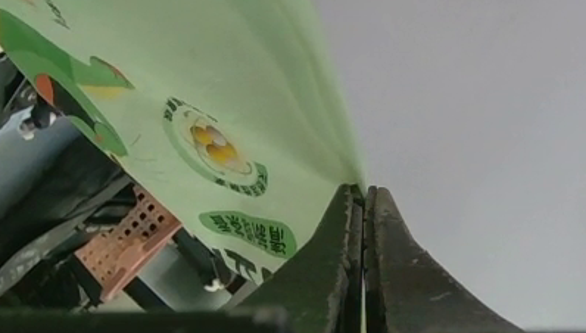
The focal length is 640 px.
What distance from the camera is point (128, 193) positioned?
39.97 inches

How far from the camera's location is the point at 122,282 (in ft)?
3.679

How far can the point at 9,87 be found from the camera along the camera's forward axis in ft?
1.745

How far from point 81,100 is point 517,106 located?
0.691 meters

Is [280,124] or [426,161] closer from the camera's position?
[280,124]

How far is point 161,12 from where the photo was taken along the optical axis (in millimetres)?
157

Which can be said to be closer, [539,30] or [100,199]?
[539,30]

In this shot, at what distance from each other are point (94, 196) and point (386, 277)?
31.97 inches

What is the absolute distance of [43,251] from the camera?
900 millimetres

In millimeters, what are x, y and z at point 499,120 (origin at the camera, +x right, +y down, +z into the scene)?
(273, -61, 812)

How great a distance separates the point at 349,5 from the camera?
829 millimetres

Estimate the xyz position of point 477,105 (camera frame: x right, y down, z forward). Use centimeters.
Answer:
(24.4, -8.0, 81.6)

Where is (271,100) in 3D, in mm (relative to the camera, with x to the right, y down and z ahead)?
(-5, -16, 151)

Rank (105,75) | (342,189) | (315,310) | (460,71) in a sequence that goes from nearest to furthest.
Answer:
(315,310) < (342,189) < (105,75) < (460,71)

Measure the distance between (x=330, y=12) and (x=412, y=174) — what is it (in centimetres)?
25.2

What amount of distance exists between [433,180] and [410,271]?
80.8 centimetres

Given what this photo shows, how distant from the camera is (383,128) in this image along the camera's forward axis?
878 mm

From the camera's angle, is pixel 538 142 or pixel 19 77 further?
pixel 538 142

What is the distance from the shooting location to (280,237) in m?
0.182

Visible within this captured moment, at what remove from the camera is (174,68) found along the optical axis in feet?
0.536

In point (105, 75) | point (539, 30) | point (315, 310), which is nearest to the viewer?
point (315, 310)

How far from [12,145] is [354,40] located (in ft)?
1.405

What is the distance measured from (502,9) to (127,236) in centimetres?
69.2
